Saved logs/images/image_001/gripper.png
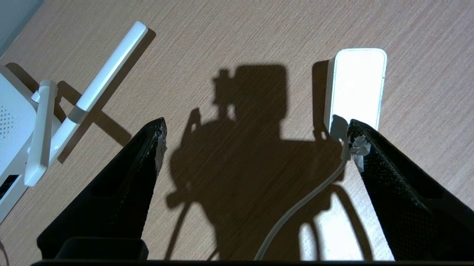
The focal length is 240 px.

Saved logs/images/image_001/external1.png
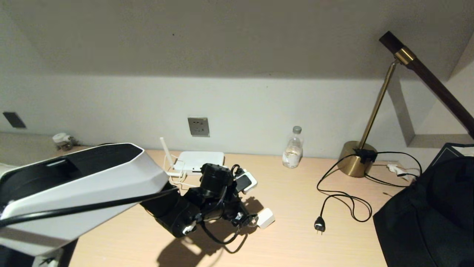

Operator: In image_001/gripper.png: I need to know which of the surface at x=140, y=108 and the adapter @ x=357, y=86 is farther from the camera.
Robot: The surface at x=140, y=108
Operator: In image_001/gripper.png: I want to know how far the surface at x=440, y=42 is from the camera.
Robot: 0.181 metres
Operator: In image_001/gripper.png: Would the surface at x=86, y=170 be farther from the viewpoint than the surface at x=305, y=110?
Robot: Yes
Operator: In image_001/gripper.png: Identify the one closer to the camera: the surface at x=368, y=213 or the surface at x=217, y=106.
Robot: The surface at x=368, y=213
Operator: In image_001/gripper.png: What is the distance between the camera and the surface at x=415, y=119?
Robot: 0.176 metres
